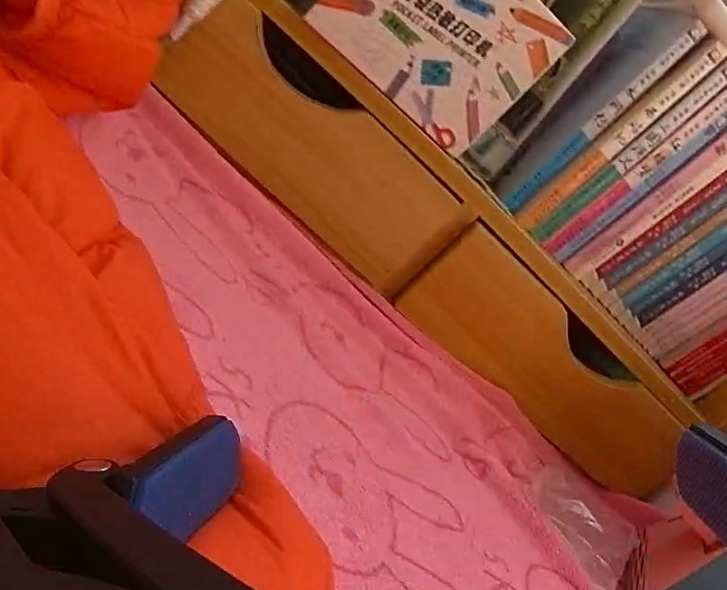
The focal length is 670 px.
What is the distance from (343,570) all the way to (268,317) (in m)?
0.119

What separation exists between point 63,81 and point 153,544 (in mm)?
205

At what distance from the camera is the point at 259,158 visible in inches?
14.03

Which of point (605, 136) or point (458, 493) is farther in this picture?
point (605, 136)

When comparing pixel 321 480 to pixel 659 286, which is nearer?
pixel 321 480

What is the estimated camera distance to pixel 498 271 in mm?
376

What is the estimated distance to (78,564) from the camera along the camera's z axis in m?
0.082

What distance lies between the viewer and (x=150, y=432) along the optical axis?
0.137 metres

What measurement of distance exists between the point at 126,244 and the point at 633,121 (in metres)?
0.301

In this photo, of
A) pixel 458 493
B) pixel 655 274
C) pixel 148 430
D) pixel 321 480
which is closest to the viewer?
pixel 148 430

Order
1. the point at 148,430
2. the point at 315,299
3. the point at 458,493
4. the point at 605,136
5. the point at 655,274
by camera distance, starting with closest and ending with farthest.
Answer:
the point at 148,430 < the point at 458,493 < the point at 315,299 < the point at 605,136 < the point at 655,274

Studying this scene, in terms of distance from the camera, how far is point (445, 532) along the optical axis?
263 mm

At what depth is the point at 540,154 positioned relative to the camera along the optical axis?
0.389 metres

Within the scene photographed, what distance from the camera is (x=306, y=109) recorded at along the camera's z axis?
1.137 ft

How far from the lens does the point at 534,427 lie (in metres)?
0.408

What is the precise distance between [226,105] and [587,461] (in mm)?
314

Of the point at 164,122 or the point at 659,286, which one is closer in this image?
the point at 164,122

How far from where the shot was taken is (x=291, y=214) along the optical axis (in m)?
0.371

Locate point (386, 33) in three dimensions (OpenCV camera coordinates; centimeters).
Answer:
(0.9, -13.5, 33.3)

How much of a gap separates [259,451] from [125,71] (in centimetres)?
15.0

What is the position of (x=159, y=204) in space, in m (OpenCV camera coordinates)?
(-0.090, -0.038, 0.285)

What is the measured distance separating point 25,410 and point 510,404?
32.0 cm

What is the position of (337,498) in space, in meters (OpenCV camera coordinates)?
(-0.010, 0.071, 0.232)
